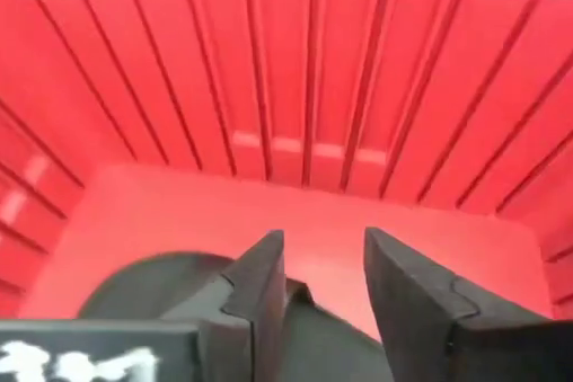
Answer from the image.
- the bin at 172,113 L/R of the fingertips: left
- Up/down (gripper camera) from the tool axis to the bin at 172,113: up
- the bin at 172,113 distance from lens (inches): 10.4
